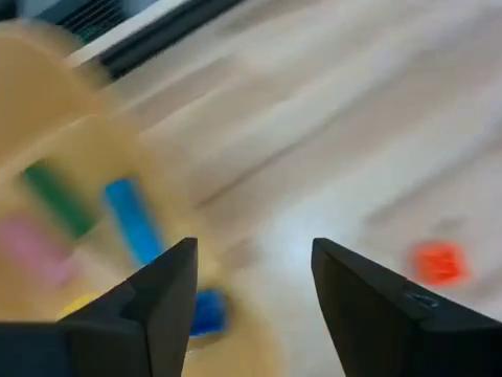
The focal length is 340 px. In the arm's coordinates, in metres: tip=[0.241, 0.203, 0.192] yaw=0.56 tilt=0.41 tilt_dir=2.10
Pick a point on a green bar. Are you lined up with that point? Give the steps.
Green bar: pixel (55, 199)
Where the gripper would land: (234, 225)
Gap right in the image ≈ -0.155 m
Gap up in the image ≈ 0.023 m
Image right, in the arm's axes = (cos(yaw), sin(yaw)) = (cos(0.56), sin(0.56)) = (0.847, 0.531)
Image up, in the arm's axes = (-sin(yaw), cos(yaw)) = (-0.531, 0.847)
Move = gap right * image right + gap up * image up = -0.155 * (0.847, 0.531) + 0.023 * (-0.531, 0.847) = (-0.143, -0.063) m
New position = tip + move = (0.241, 0.203) + (-0.143, -0.063) = (0.098, 0.140) m
Distance to move = sqrt((-0.143)^2 + (-0.063)^2) = 0.156 m
Lined up (within 0.02 m)? 0.156 >= 0.02, so no
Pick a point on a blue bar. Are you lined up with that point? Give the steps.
Blue bar: pixel (131, 219)
Where the gripper would land: (234, 225)
Gap right in the image ≈ -0.089 m
Gap up in the image ≈ 0.006 m
Image right, in the arm's axes = (cos(yaw), sin(yaw)) = (cos(0.56), sin(0.56)) = (0.847, 0.531)
Image up, in the arm's axes = (-sin(yaw), cos(yaw)) = (-0.531, 0.847)
Move = gap right * image right + gap up * image up = -0.089 * (0.847, 0.531) + 0.006 * (-0.531, 0.847) = (-0.079, -0.042) m
New position = tip + move = (0.241, 0.203) + (-0.079, -0.042) = (0.162, 0.161) m
Distance to move = sqrt((-0.079)^2 + (-0.042)^2) = 0.089 m
Lined up (within 0.02 m)? 0.089 >= 0.02, so no
